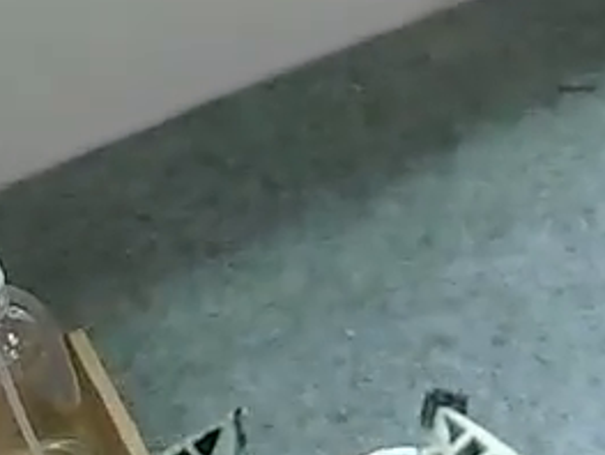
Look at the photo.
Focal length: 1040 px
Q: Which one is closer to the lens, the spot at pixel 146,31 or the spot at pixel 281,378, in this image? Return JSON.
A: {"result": "spot at pixel 281,378"}
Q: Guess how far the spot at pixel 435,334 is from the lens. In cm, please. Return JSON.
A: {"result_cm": 42}
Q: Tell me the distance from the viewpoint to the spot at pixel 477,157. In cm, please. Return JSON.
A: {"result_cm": 50}
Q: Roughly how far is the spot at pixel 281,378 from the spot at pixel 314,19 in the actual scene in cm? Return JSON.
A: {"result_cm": 22}
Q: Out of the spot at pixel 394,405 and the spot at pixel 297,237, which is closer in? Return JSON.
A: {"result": "spot at pixel 394,405"}
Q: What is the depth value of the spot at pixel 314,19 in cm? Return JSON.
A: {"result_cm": 54}
